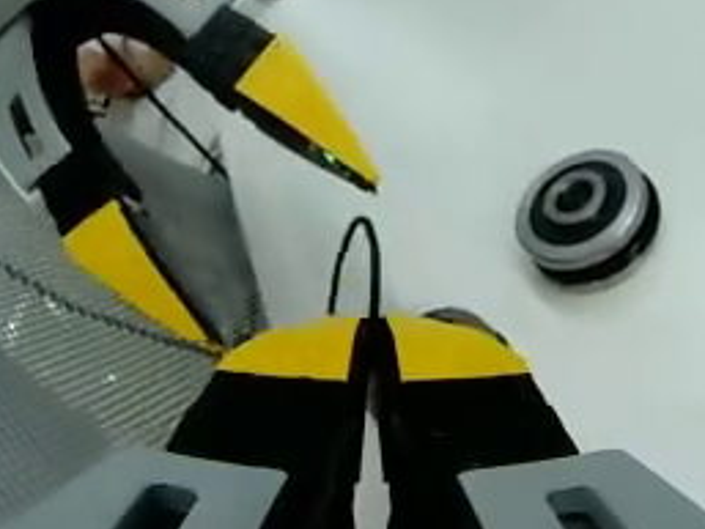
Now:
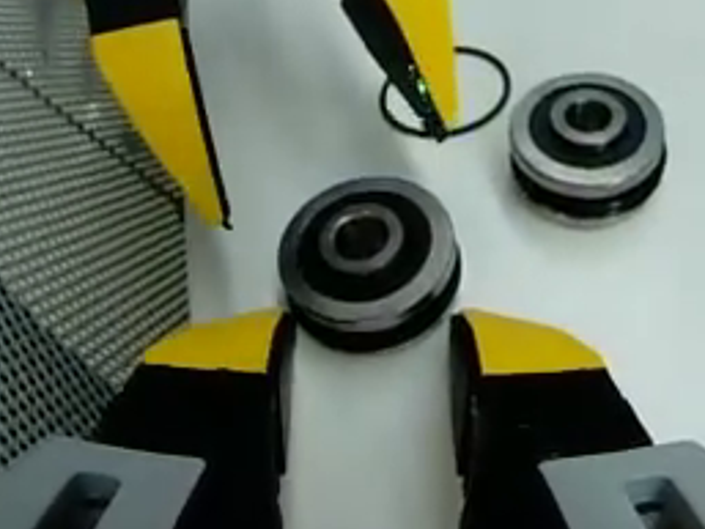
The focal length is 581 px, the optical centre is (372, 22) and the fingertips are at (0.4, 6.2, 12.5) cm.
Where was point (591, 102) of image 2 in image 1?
[574, 183]
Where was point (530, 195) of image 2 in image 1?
[552, 278]
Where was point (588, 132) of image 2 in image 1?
[579, 210]
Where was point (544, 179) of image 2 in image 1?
[555, 263]
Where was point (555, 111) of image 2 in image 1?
[547, 204]
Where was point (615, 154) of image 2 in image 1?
[608, 217]
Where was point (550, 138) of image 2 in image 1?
[550, 228]
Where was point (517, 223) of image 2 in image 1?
[548, 303]
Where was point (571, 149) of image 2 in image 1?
[570, 229]
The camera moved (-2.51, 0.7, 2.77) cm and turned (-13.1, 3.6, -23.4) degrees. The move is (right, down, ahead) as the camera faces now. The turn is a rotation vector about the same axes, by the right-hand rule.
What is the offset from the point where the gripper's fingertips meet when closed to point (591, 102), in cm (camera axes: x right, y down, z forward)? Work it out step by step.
Same point in image 1: (574, 183)
Lens distortion: significant, but it mostly cancels in the depth
Corrected for the turn = (574, 183) rotated by (13.1, -3.6, 23.4) degrees = (477, 103)
Shift in x = 477 - 591 = -114 px
Pixels from centre = 477 - 372 = 105 px
Depth = (focal length * move right - pixels from centre * move ahead) / shift = (581 * (-2.51) - 105 * 2.77) / (-114) = (-1458.31 - 290.85) / (-114) = -1749.16 / (-114) = 15.3 cm
Right of the camera ~ 6.1 cm
Down from the camera ~ 2.3 cm
From the fingertips = (right, down, depth) - fingertips = (6.1, 2.3, 15.3) - (0.4, 6.2, 12.5) = (5.7, -3.9, 2.8) cm
Between the fingers? no
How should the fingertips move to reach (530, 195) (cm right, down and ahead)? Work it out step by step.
Same point in image 1: (552, 278)
Lens distortion: significant, but it mostly cancels in the depth
Corrected for the turn = (552, 278) rotated by (13.1, -3.6, 23.4) degrees = (421, 170)
Shift in x = 421 - 530 = -109 px
Pixels from centre = 421 - 372 = 49 px
Depth = (focal length * move right - pixels from centre * move ahead) / shift = (581 * (-2.51) - 49 * 2.77) / (-109) = (-1458.31 - 135.73) / (-109) = -1594.04 / (-109) = 14.6 cm
Right of the camera ~ 4.2 cm
Down from the camera ~ 4.7 cm
From the fingertips = (right, down, depth) - fingertips = (4.2, 4.7, 14.6) - (0.4, 6.2, 12.5) = (3.8, -1.5, 2.1) cm
Between the fingers? no
